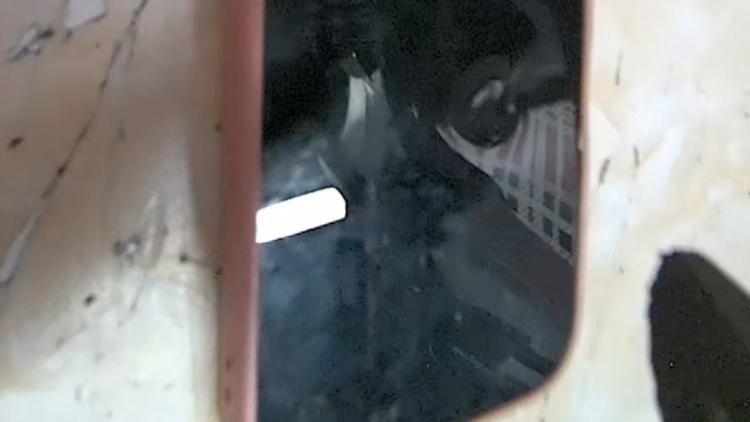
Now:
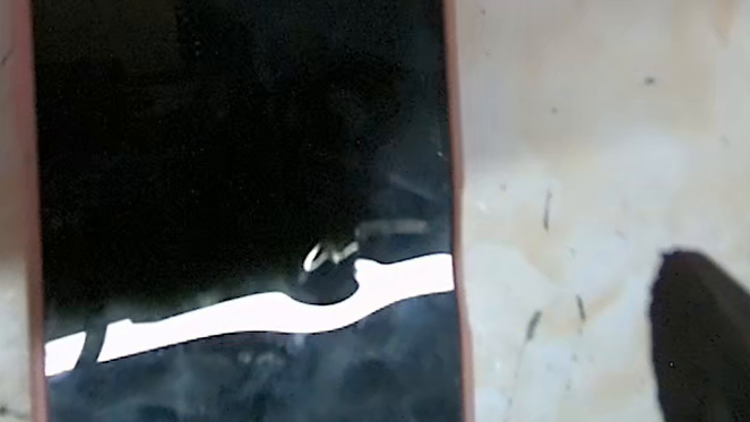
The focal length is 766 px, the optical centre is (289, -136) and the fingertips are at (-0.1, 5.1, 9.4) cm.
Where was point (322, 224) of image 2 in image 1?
[484, 69]
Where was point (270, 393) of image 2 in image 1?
[441, 223]
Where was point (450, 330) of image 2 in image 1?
[567, 167]
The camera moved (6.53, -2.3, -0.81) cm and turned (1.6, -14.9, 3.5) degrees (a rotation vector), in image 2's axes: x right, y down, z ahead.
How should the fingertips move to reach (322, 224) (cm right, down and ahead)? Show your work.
Match in image 1: (484, 69)
Lens distortion: small
With the camera's turn undone = (484, 69) rotated by (-1.6, 14.9, -3.5) degrees = (735, 96)
Parallax in x = 735 - 322 = 413 px
Pixels from centre = 735 - 289 = 446 px
Depth = (focal length * move right - pixels from centre * move ahead) / parallax = (766 * 6.53 - 446 * (-0.81)) / 413 = (5001.98 - (-361.26)) / 413 = 5363.24 / 413 = 13.0 cm
Right of the camera: about 0.6 cm
Down from the camera: about 5.7 cm
Offset = (right, down, depth) - fingertips = (0.6, 5.7, 13.0) - (-0.1, 5.1, 9.4) = (0.7, 0.6, 3.6) cm
Between the fingers? no
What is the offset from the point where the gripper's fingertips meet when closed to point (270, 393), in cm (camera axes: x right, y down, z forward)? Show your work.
Match in image 1: (441, 223)
Lens distortion: small
With the camera's turn undone = (441, 223) rotated by (-1.6, 14.9, -3.5) degrees = (695, 269)
Parallax in x = 695 - 270 = 425 px
Pixels from centre = 695 - 289 = 406 px
Depth = (focal length * move right - pixels from centre * move ahead) / parallax = (766 * 6.53 - 406 * (-0.81)) / 425 = (5001.98 - (-328.86)) / 425 = 5330.84 / 425 = 12.5 cm
Right of the camera: about -0.3 cm
Down from the camera: about 8.1 cm
Offset = (right, down, depth) - fingertips = (-0.3, 8.1, 12.5) - (-0.1, 5.1, 9.4) = (-0.2, 3.0, 3.1) cm
Between the fingers? no
